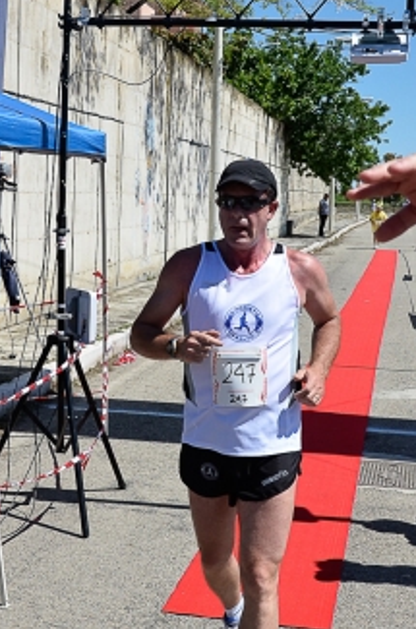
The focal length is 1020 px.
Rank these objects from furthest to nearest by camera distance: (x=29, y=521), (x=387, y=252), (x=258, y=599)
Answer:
(x=387, y=252) → (x=29, y=521) → (x=258, y=599)

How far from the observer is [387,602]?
5.01 m

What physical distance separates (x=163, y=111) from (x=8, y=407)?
39.8ft

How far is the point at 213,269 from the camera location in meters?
3.60

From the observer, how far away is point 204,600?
4941 millimetres

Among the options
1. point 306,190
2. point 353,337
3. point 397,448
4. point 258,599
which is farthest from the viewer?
point 306,190

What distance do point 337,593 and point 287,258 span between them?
2147 millimetres

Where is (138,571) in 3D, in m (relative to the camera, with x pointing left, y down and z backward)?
(0.36, 1.33, -5.31)

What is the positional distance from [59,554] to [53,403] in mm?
3447

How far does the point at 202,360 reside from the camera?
348cm

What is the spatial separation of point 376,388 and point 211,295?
724 centimetres

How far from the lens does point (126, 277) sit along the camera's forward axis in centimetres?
1801

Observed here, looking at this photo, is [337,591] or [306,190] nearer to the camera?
[337,591]

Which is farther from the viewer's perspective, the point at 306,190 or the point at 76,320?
the point at 306,190

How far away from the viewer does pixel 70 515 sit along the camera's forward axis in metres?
6.21

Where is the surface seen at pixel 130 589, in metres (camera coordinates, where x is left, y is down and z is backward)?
(0.38, 1.36, -5.07)

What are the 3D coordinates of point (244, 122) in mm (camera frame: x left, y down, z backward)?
(-1050, -5492, -29383)

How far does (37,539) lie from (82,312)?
1.45 metres

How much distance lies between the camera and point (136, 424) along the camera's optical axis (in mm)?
8616

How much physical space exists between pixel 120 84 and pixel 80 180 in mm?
2794

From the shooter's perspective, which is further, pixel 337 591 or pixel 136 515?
pixel 136 515

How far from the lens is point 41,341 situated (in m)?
11.7

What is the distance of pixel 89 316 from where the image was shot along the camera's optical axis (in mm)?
6439
